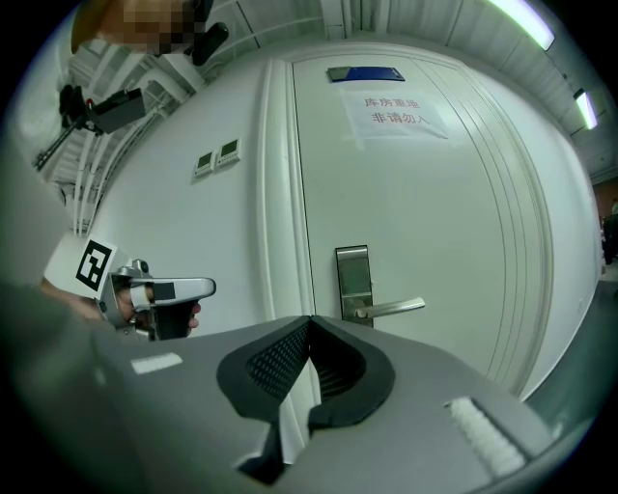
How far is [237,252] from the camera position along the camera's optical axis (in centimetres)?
36.4

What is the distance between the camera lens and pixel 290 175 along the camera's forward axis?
1.145 ft

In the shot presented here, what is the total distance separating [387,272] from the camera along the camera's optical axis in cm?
29.6

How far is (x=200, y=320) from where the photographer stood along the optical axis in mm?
379

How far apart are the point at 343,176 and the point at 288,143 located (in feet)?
0.61

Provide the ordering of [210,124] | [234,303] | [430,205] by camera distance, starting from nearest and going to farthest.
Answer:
[430,205]
[234,303]
[210,124]

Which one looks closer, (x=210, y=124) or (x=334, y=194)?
(x=334, y=194)

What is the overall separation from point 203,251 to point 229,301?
0.18m

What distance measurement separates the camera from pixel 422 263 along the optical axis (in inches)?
11.07

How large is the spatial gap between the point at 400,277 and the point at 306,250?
0.22 meters

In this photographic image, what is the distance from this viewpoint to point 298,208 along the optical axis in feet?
1.11

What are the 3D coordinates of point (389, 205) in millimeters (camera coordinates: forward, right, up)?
(303, 180, 90)

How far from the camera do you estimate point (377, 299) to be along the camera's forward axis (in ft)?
0.97

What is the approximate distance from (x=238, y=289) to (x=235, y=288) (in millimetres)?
13

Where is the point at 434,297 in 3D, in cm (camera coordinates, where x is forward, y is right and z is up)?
(26.9, 28.7, -12.2)

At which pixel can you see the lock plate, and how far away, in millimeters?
(352, 279), 303 millimeters

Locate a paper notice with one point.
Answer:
[402, 110]

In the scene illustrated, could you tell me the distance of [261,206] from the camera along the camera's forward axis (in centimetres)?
33.0

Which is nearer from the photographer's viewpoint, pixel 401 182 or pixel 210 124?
pixel 401 182
